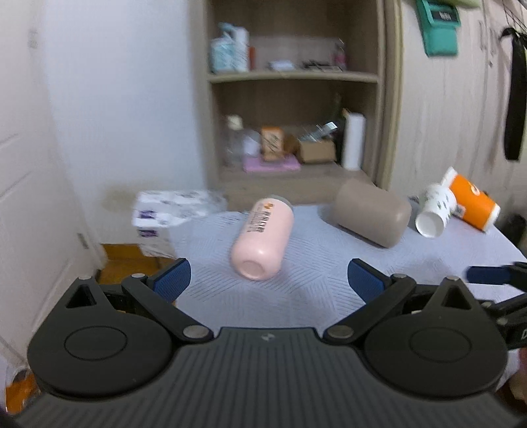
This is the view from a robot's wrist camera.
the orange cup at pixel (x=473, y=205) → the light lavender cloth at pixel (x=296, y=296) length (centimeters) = 37.1
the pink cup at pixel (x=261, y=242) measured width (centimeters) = 6.0
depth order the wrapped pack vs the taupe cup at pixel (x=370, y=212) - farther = wrapped pack
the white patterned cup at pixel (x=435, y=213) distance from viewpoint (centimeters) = 31.6
